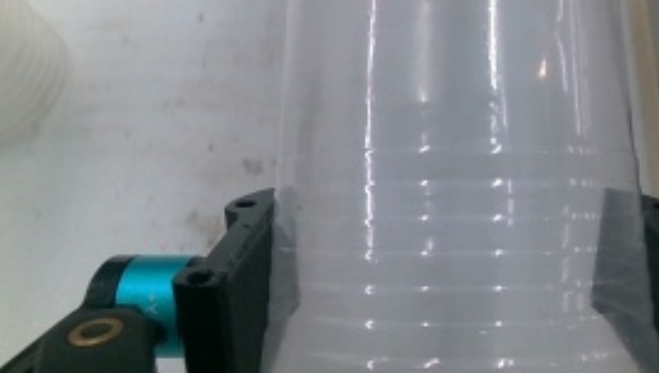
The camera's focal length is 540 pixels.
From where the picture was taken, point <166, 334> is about 8.3 centimeters away.
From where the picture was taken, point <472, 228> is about 8.3 centimeters away.
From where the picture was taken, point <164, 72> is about 25.5 centimeters away.
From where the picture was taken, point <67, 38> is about 27.0 centimeters away.
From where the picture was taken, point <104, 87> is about 25.6 centimeters away.
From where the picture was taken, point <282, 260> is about 9.7 centimeters away.
